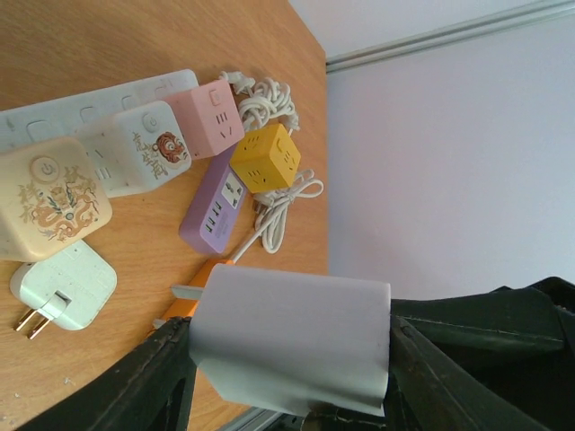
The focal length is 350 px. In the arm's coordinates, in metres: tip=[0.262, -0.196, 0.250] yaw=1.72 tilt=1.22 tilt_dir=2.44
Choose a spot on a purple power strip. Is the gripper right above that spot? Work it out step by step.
Purple power strip: at (207, 226)
Spot straight below the gripper: (287, 337)
Gap right in the picture ≈ 0.211 m (measured parallel to the ground, though from here the point appears left of the landing spot)
Gap up in the picture ≈ 0.078 m
Picture right, in the arm's axes = (cos(yaw), sin(yaw)) = (cos(1.72), sin(1.72)) = (-0.149, 0.989)
Picture up, in the arm's axes = (-sin(yaw), cos(yaw)) = (-0.989, -0.149)
Move = gap right × picture right + gap up × picture up = 0.211 × (-0.149, 0.989) + 0.078 × (-0.989, -0.149) = (-0.109, 0.197) m
New position = tip + move = (0.262, -0.196) + (-0.109, 0.197) = (0.153, 0.001) m
Distance to move = √((-0.109)² + 0.197²) = 0.225 m
Lined up (within 0.02 m)? 0.225 ≥ 0.02, so no
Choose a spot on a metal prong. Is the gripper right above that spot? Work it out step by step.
Metal prong: at (45, 322)
Spot straight below the gripper: (287, 337)
Gap right in the picture ≈ 0.071 m (measured parallel to the ground, though from here the point appears left of the landing spot)
Gap up in the picture ≈ -0.015 m (measured parallel to the ground, though from here the point appears above the landing spot)
Picture right, in the arm's axes = (cos(yaw), sin(yaw)) = (cos(1.72), sin(1.72)) = (-0.149, 0.989)
Picture up, in the arm's axes = (-sin(yaw), cos(yaw)) = (-0.989, -0.149)
Move = gap right × picture right + gap up × picture up = 0.071 × (-0.149, 0.989) + (-0.015) × (-0.989, -0.149) = (0.004, 0.072) m
New position = tip + move = (0.262, -0.196) + (0.004, 0.072) = (0.266, -0.124) m
Distance to move = √(0.004² + 0.072²) = 0.072 m
Lined up (within 0.02 m)? 0.072 ≥ 0.02, so no
